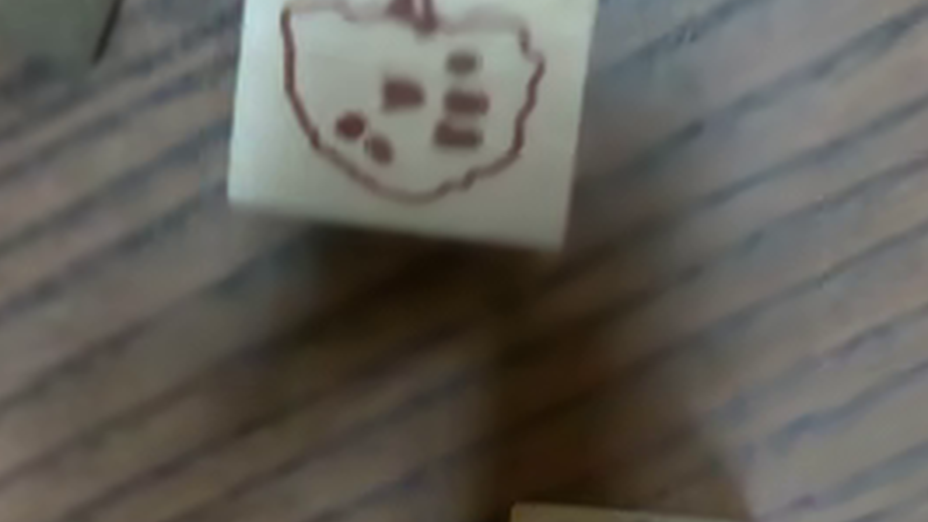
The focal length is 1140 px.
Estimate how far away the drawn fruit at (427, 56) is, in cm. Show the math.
Physical size ≈ 2.2 cm
Endpoints: (285, 56), (544, 56)
Size in the image = 544 - 285 = 259 px
Distance = focal length * physical size / size in the image = 1140 * 2.2 / 259 = 9.7 cm
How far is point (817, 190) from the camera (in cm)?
13.4
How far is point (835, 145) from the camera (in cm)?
13.3
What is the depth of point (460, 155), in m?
0.101
